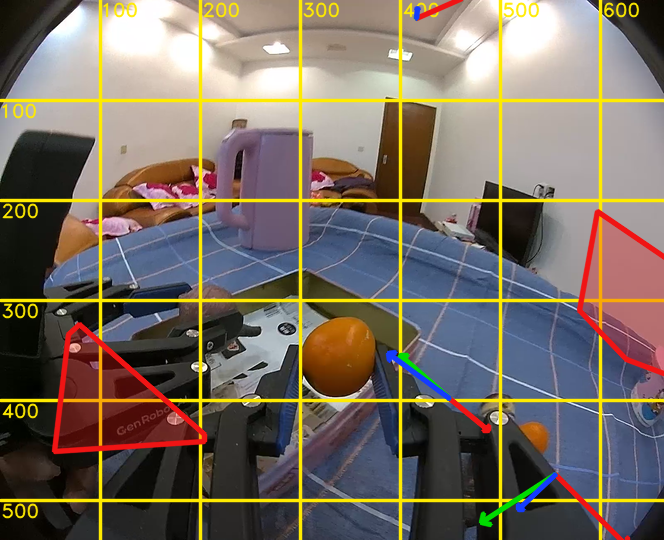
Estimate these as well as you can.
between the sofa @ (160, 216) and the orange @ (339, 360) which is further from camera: The sofa
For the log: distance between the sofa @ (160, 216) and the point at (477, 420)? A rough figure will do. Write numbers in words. Two thousand one hundred seventy-nine millimetres
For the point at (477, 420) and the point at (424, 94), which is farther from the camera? The point at (424, 94)
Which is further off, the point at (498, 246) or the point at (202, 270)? The point at (498, 246)
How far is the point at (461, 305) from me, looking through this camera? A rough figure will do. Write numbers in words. Three hundred twenty-eight millimetres
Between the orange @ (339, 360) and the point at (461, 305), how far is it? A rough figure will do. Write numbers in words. Two hundred eighty-eight millimetres
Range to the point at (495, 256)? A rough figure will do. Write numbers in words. Three hundred fifty-seven millimetres
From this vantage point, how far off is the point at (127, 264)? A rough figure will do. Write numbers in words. Three hundred six millimetres
